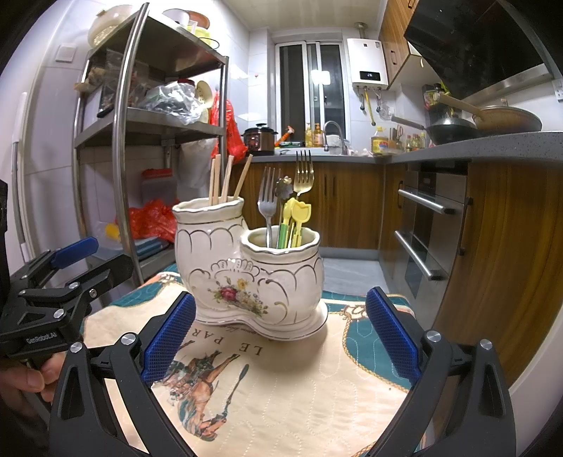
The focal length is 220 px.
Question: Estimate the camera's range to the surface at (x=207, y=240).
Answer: 20.5 cm

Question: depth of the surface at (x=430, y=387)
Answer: 4.0 cm

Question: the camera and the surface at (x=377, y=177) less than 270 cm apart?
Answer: Yes

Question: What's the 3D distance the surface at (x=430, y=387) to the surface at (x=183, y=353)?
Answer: 23.6 cm

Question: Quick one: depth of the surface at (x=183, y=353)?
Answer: 19.5 cm

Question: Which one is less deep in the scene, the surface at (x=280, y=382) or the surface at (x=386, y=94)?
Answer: The surface at (x=280, y=382)

